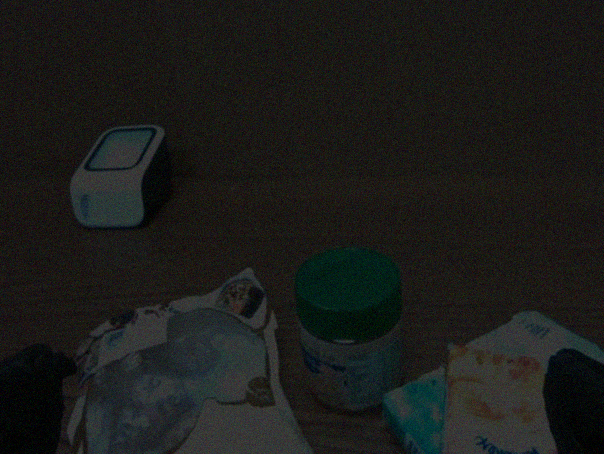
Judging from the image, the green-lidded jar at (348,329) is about 102 mm long.
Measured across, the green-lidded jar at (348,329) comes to 61 mm.
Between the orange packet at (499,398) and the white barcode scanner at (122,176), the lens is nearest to the orange packet.
